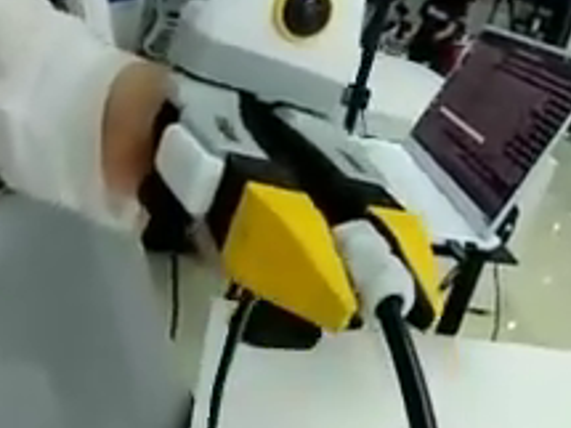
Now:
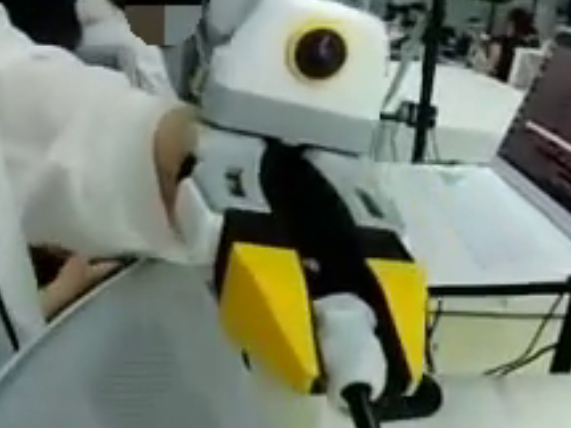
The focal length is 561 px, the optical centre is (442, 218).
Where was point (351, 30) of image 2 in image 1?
moved
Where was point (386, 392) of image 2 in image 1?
moved
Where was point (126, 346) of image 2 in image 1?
[59, 222]
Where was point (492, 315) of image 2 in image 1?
hidden
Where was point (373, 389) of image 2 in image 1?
moved
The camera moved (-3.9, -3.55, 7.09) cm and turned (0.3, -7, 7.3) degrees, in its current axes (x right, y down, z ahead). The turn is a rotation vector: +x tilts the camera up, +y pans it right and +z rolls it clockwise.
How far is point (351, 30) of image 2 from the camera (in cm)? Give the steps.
In image 1: it moved, so can't triangulate
Depth by eye ≈ 22.1 cm
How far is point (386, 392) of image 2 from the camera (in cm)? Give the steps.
In image 1: it moved, so can't triangulate
Depth by eye ≈ 15.3 cm
